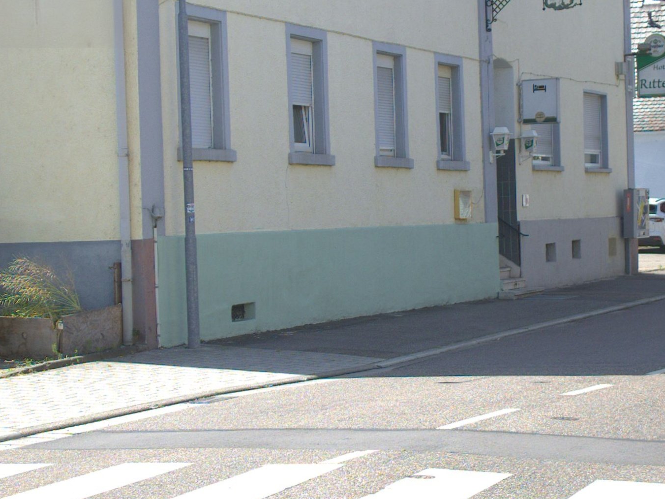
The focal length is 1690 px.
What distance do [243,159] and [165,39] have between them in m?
2.08

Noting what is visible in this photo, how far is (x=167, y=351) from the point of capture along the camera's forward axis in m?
18.4

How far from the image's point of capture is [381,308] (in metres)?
23.7

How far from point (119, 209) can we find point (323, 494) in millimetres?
10155

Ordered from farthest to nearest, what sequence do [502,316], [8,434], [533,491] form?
[502,316] > [8,434] > [533,491]

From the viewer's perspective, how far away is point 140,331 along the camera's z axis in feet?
60.7

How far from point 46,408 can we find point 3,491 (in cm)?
442

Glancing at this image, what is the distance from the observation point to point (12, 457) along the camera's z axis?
11.5 m

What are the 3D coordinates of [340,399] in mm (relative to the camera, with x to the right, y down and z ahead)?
(69, 1256, 14159)

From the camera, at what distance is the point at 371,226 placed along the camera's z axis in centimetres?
2356

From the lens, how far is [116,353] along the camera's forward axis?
58.5ft

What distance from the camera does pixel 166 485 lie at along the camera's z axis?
31.6 feet

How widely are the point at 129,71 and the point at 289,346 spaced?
3585 millimetres

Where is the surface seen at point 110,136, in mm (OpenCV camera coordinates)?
(-2467, -1256, 18732)

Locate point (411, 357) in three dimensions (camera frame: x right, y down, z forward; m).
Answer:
(0.85, 1.15, 18.24)

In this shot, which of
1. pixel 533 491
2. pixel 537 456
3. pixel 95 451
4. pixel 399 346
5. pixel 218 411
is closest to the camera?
pixel 533 491

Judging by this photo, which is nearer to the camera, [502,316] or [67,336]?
[67,336]

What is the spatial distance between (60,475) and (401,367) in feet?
24.8

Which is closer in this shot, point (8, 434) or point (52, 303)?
point (8, 434)

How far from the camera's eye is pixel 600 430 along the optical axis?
453 inches

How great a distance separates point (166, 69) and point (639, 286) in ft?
49.1

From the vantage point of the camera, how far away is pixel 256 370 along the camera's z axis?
1687 cm

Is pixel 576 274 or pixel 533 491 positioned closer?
pixel 533 491
